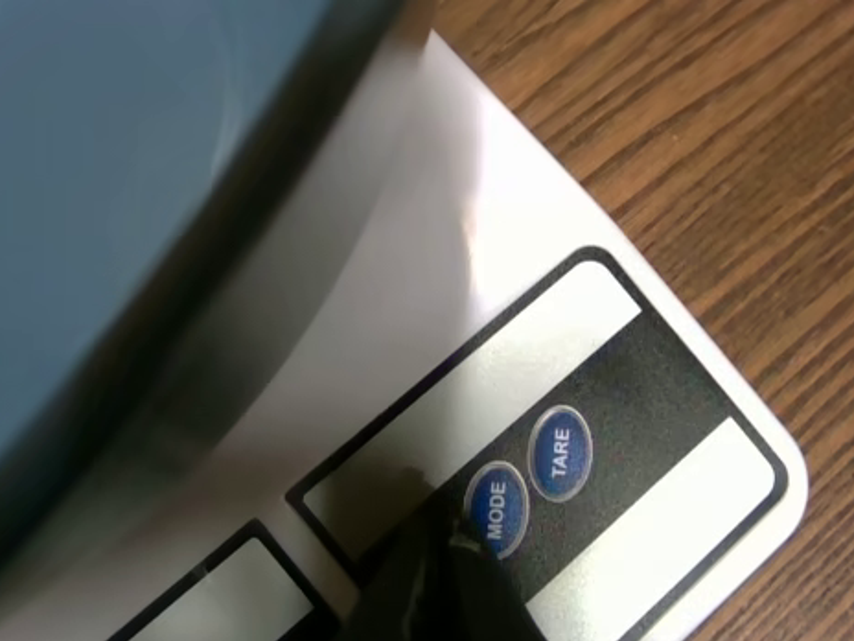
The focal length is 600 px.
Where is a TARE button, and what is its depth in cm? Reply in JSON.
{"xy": [560, 439], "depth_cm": 10.1}
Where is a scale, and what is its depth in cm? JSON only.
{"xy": [507, 380], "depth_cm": 10.1}
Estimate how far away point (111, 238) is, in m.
0.10
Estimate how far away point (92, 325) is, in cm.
9.7
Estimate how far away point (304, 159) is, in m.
0.10
